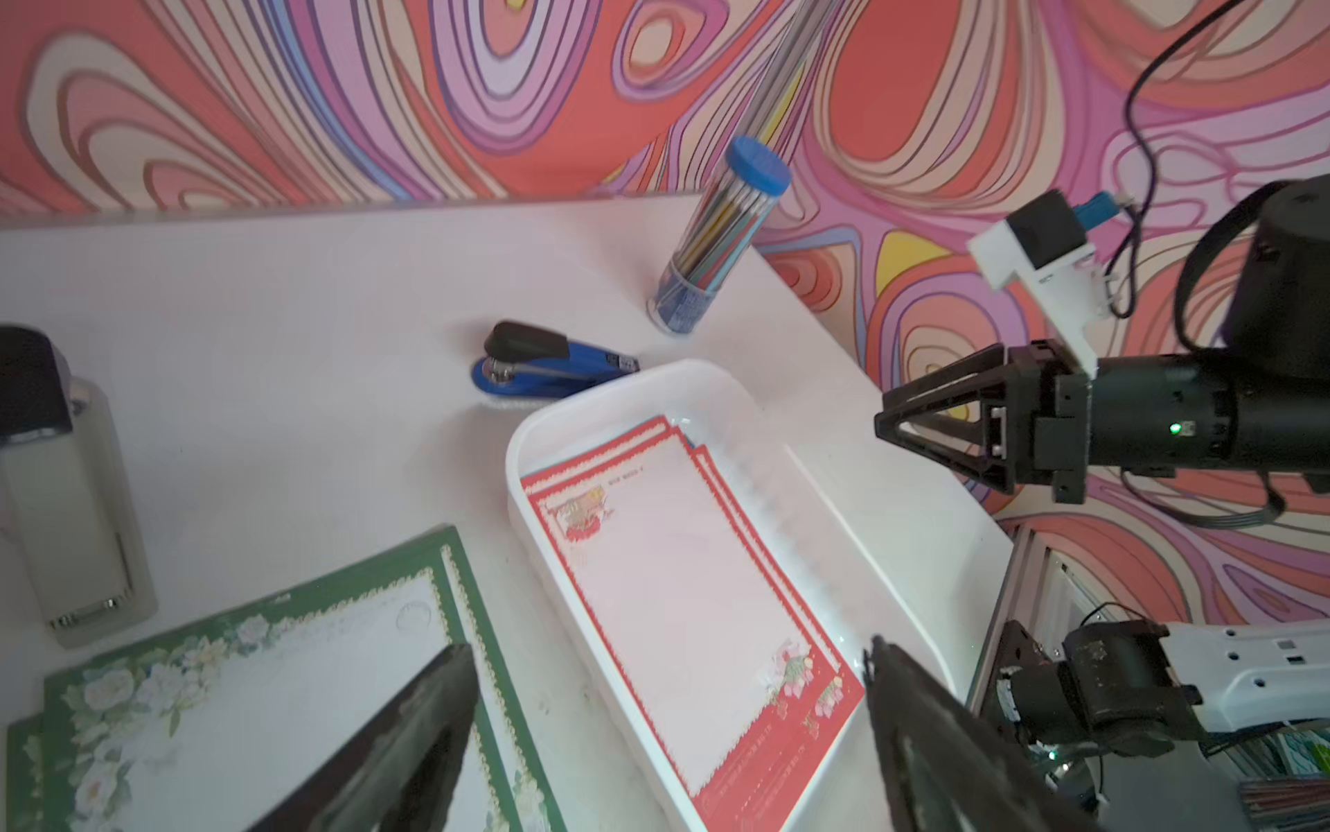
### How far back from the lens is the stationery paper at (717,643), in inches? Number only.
14.6

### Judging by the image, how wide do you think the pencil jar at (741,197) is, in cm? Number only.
6.3

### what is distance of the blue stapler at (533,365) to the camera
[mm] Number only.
402

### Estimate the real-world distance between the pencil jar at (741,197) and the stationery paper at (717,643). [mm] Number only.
372

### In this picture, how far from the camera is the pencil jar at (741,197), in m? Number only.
0.444

